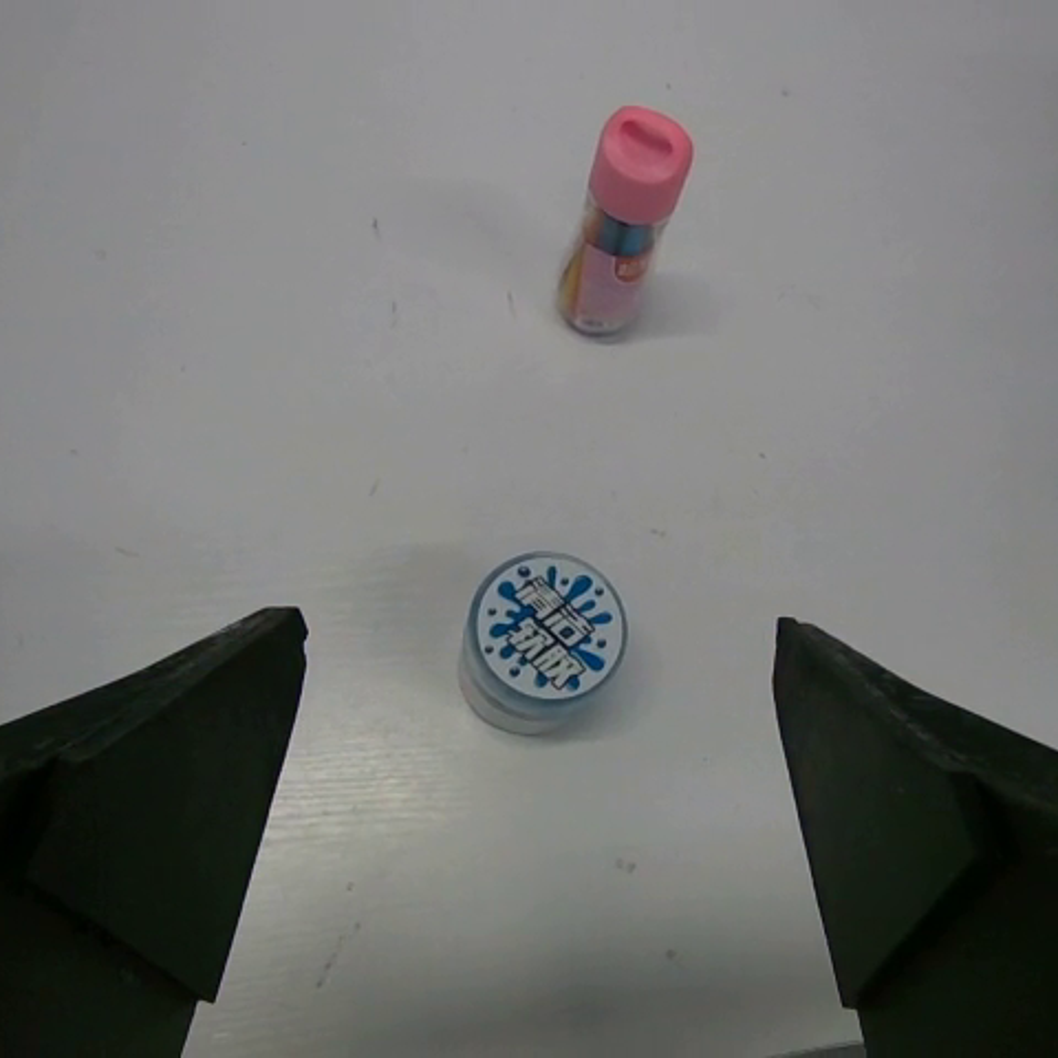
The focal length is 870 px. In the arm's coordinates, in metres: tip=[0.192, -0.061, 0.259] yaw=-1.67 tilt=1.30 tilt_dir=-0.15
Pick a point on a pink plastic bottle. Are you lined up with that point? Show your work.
Pink plastic bottle: pixel (644, 148)
Spot straight below the gripper: (451, 800)
Offset right in the picture ≈ 0.058 m
Offset up in the picture ≈ 0.257 m
Picture right, in the arm's axes = (cos(yaw), sin(yaw)) = (cos(-1.67), sin(-1.67)) = (-0.099, -0.995)
Picture up, in the arm's axes = (-sin(yaw), cos(yaw)) = (0.995, -0.099)
Move = offset right × picture right + offset up × picture up = 0.058 × (-0.099, -0.995) + 0.257 × (0.995, -0.099) = (0.250, -0.083) m
Goal = tip + move = (0.192, -0.061) + (0.250, -0.083) = (0.442, -0.144) m
Distance to move = √(0.250² + (-0.083)²) = 0.263 m
Lined up (within 0.02 m)? 0.263 ≥ 0.02, so no
